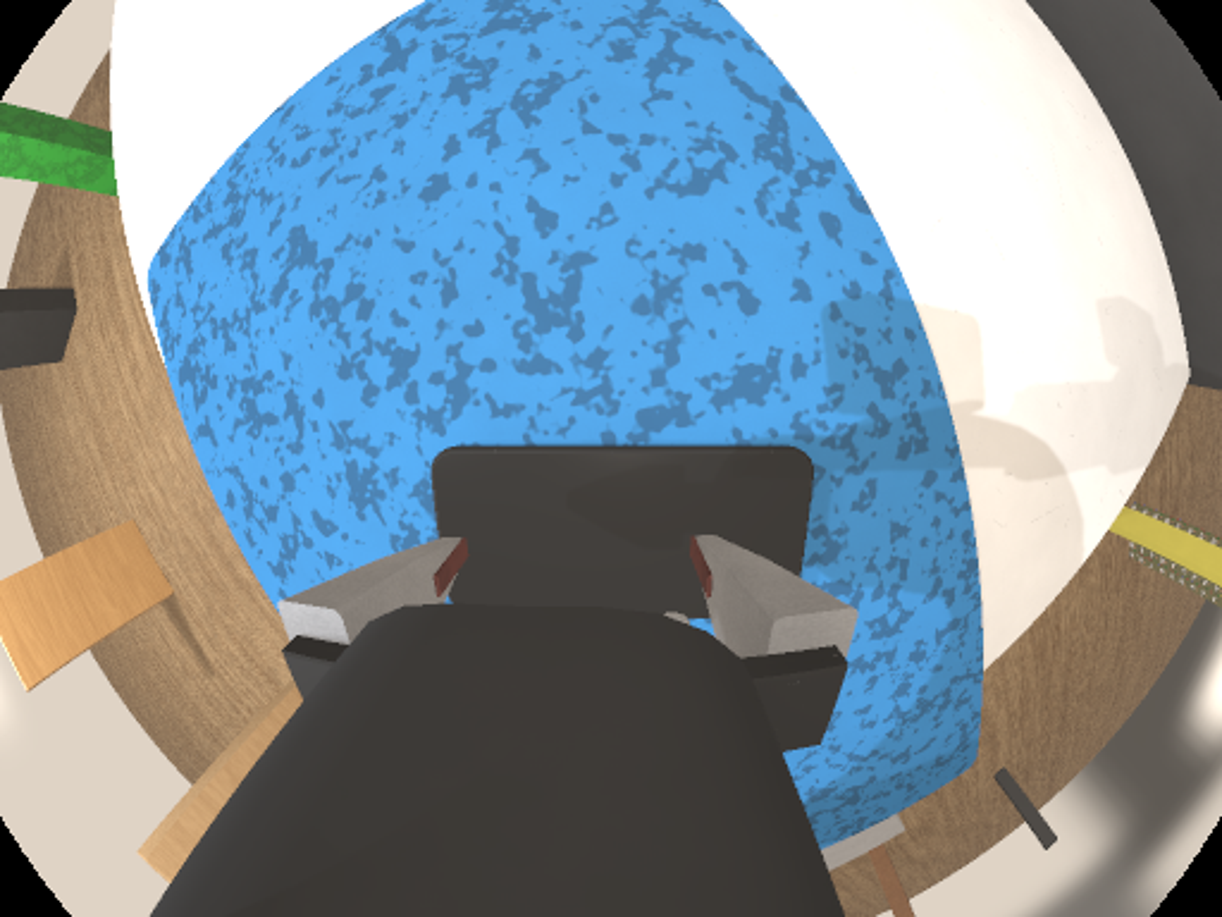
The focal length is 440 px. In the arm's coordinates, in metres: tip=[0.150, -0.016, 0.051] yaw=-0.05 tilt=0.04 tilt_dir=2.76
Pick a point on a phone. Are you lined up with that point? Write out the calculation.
Phone: pixel (614, 519)
Going straight down, the gripper lands at: (591, 494)
Offset right in the image ≈ 0.009 m
Offset up in the image ≈ -0.010 m
Image right, in the arm's axes = (cos(yaw), sin(yaw)) = (cos(-0.05), sin(-0.05)) = (0.999, -0.050)
Image up, in the arm's axes = (-sin(yaw), cos(yaw)) = (0.050, 0.999)
Move = offset right × image right + offset up × image up = 0.009 × (0.999, -0.050) + (-0.010) × (0.050, 0.999) = (0.008, -0.010) m
Target = tip + move = (0.150, -0.016) + (0.008, -0.010) = (0.158, -0.026) m
Length of the move = √(0.008² + (-0.010)²) = 0.013 m
Lined up (within 0.02 m)? 0.013 < 0.02, so yes
